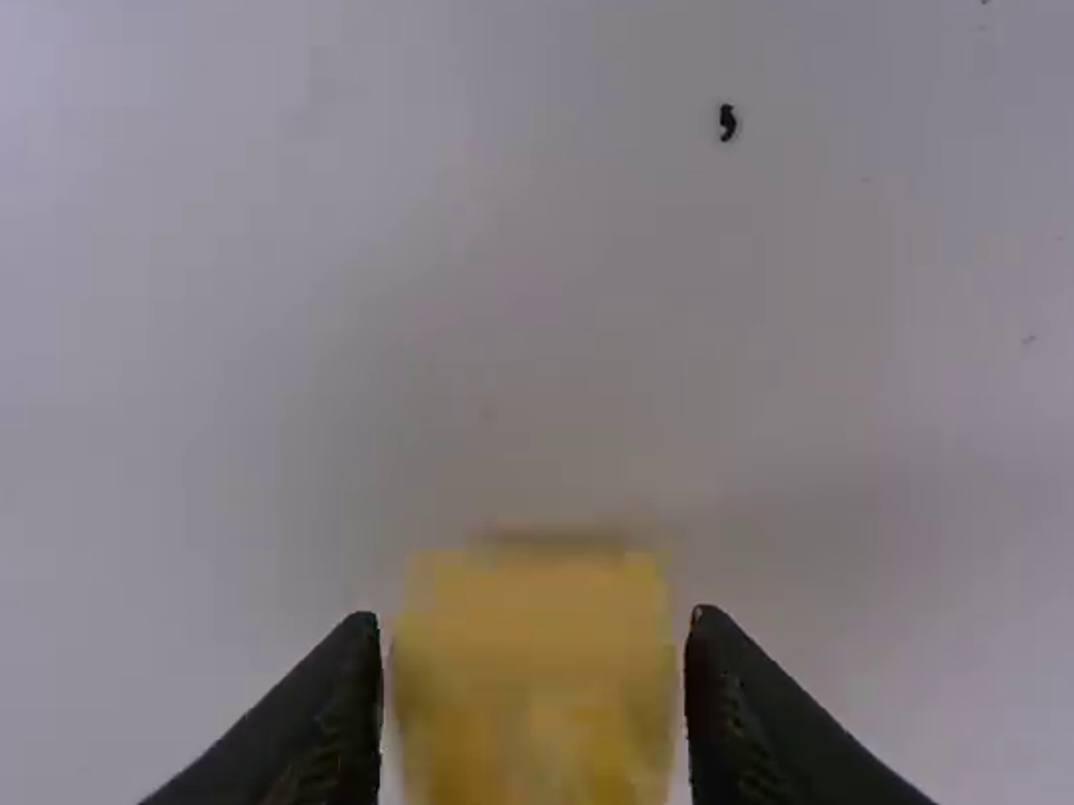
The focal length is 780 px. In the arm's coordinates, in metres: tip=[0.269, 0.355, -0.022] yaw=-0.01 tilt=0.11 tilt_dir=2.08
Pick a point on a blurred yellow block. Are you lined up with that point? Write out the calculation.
Blurred yellow block: pixel (535, 695)
Where the gripper would land: (538, 653)
Gap right in the picture ≈ 0.001 m
Gap up in the picture ≈ 0.006 m (measured in the arm's xy plane; from this camera angle, the point appears below the landing spot)
Picture right, in the arm's axes = (cos(yaw), sin(yaw)) = (cos(-0.01), sin(-0.01)) = (1.000, -0.010)
Picture up, in the arm's axes = (-sin(yaw), cos(yaw)) = (0.010, 1.000)
Move = gap right · picture right + gap up · picture up = 0.001 · (1.000, -0.010) + 0.006 · (0.010, 1.000) = (0.001, 0.006) m
Goal = tip + move = (0.269, 0.355) + (0.001, 0.006) = (0.270, 0.361) m
Length of the move = √(0.001² + 0.006²) = 0.006 m
Lined up (within 0.02 m)? 0.006 < 0.02, so yes
